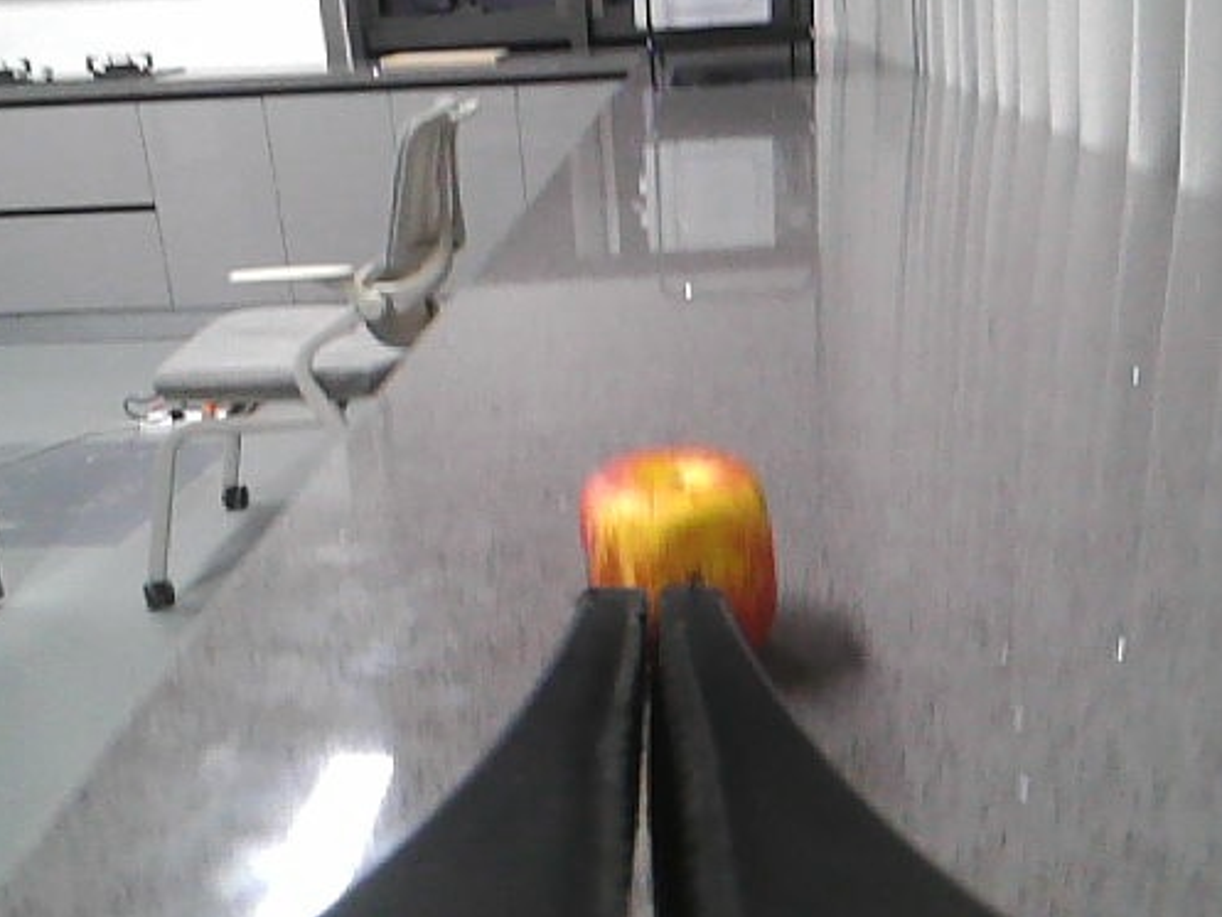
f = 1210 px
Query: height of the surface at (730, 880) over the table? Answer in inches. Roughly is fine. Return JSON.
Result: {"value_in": 7}
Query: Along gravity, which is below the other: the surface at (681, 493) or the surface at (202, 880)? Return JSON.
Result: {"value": "surface at (202, 880)"}
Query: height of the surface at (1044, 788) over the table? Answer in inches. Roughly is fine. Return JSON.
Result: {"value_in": 0}
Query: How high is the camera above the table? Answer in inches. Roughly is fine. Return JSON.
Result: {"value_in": 9}
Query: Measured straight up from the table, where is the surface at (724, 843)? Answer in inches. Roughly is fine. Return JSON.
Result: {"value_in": 7}
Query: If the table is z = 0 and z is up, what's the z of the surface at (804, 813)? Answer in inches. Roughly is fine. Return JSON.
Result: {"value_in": 7}
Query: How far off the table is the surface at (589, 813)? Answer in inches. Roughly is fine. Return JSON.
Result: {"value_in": 7}
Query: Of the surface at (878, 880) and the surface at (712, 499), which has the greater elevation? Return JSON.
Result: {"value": "surface at (878, 880)"}
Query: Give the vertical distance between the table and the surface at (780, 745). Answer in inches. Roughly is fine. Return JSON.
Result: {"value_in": 6}
